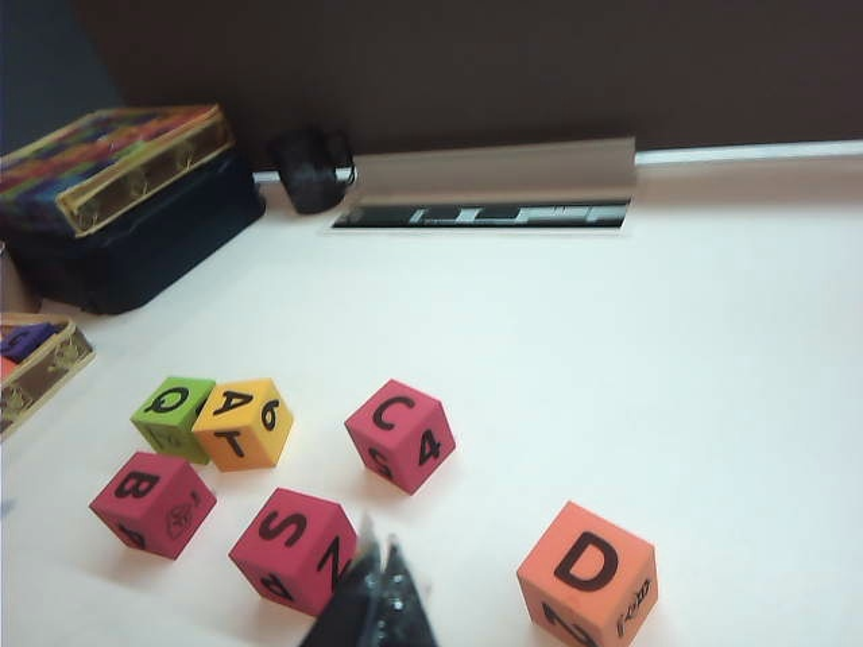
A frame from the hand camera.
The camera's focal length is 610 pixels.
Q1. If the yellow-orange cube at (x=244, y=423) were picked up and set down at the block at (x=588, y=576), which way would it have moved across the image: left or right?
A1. right

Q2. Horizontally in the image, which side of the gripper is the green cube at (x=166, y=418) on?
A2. left

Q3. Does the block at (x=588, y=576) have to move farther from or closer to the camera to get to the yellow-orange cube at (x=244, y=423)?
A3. farther

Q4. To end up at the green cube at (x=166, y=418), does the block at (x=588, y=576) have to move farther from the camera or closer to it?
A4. farther

